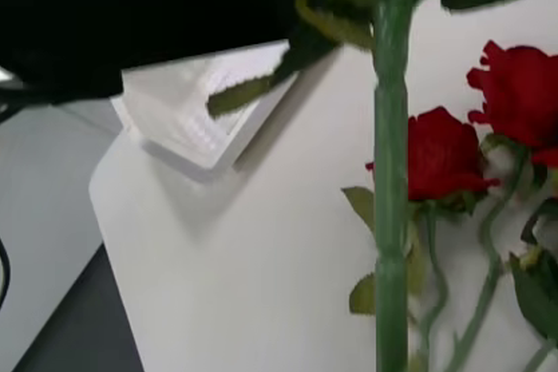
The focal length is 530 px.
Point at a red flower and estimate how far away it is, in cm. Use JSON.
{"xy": [525, 95], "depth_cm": 32.1}
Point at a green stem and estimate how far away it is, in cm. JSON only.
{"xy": [459, 356], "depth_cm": 33.0}
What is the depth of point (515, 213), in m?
0.352
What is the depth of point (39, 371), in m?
2.428
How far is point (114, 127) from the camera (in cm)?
237.1
